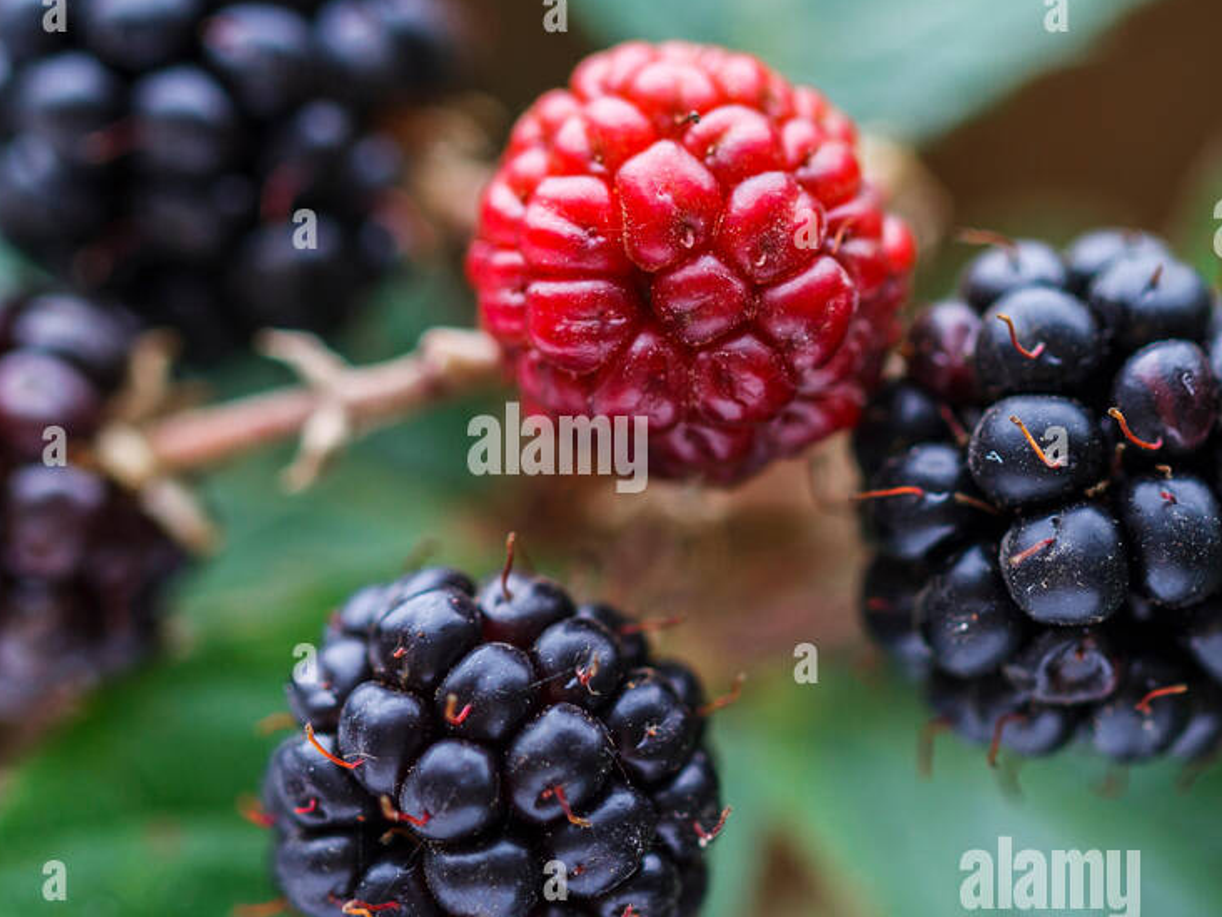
> What depth would a depth sensor at the camera report for the ripe black blackberry near (207, 81)? Answer in a sentence.
It's roughly 9.2 cm from the lens.
